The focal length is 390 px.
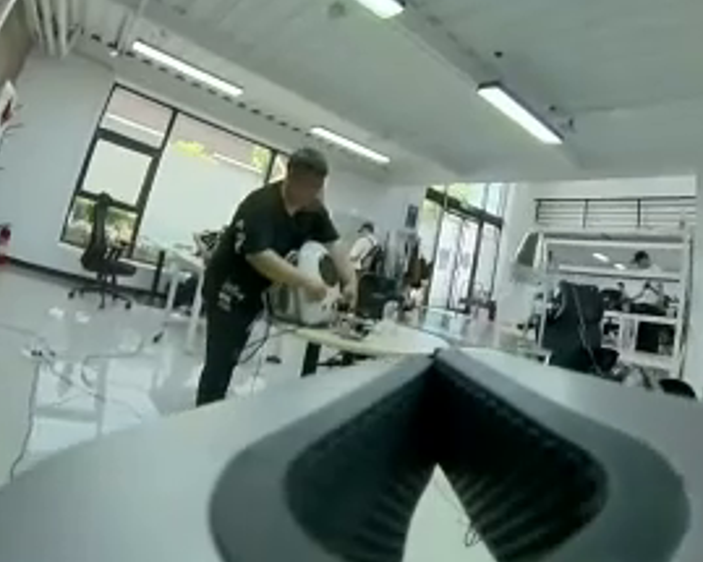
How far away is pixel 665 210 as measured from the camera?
3.68 meters

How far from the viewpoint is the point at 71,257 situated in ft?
13.97

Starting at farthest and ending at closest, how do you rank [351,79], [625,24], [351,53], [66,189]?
[66,189]
[351,79]
[351,53]
[625,24]

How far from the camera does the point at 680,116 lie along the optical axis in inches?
104.44

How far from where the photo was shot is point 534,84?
2.87 meters

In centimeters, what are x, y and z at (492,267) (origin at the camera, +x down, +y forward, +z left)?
(-11.0, 472.8, -172.1)

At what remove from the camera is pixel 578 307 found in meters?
1.51

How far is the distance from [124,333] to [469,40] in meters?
3.72

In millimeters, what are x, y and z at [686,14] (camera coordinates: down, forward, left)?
(-1523, 1483, -2033)

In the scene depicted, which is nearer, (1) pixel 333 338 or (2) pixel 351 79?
(1) pixel 333 338

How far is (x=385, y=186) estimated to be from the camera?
4.94 m

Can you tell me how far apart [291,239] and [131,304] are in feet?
10.09

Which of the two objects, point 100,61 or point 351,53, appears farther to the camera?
point 100,61

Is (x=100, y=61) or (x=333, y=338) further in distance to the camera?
(x=100, y=61)

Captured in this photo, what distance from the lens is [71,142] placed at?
13.045 ft

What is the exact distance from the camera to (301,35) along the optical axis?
9.726 ft

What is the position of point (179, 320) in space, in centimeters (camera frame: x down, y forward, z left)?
(46.8, 434.4, 183.9)

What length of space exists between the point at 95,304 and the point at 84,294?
339mm

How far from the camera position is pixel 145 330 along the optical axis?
3669mm

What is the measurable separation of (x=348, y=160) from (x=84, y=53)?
3.39 meters

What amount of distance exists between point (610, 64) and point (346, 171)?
3.21 m

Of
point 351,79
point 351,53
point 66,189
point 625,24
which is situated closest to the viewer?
point 625,24

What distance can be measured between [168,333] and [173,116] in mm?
2590
